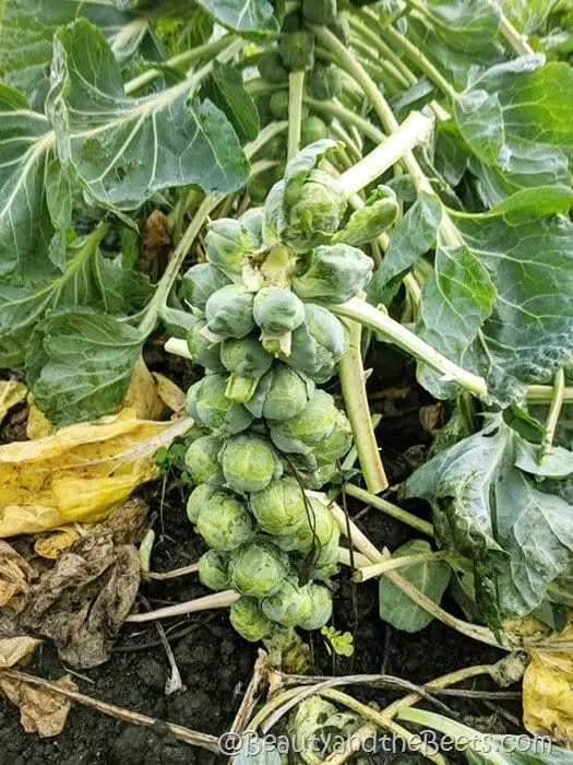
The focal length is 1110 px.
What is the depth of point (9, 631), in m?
0.888
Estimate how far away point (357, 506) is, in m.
0.958
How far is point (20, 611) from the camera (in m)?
0.901
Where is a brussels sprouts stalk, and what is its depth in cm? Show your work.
Location: (409, 343)
Endpoints: (329, 305), (487, 391)
Span in pixels = √((487 − 329)² + (391 − 305)²) = 180 px
Real span ≈ 10.9 cm
Depth = focal length × real span ÷ span in pixels = 1110 × 10.9 ÷ 180 = 67.2 cm
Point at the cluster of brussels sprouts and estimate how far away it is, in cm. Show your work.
Location: (275, 395)
Endpoints: (253, 639), (297, 154)
Span in pixels = √((297 − 253)² + (639 − 154)²) = 487 px
Real span ≈ 29.0 cm
Depth = focal length × real span ÷ span in pixels = 1110 × 29.0 ÷ 487 = 66.1 cm
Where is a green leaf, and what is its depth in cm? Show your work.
Location: (133, 129)
Endpoints: (52, 79), (231, 190)
Span in pixels = √((231 − 52)² + (190 − 79)²) = 211 px
Real span ≈ 15.9 cm
Depth = focal length × real span ÷ span in pixels = 1110 × 15.9 ÷ 211 = 83.6 cm
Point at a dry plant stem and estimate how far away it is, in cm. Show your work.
Location: (360, 413)
Endpoints: (349, 324), (375, 492)
Span in pixels = √((375 − 349)² + (492 − 324)²) = 170 px
Real span ≈ 13.7 cm
Depth = focal length × real span ÷ span in pixels = 1110 × 13.7 ÷ 170 = 89.5 cm
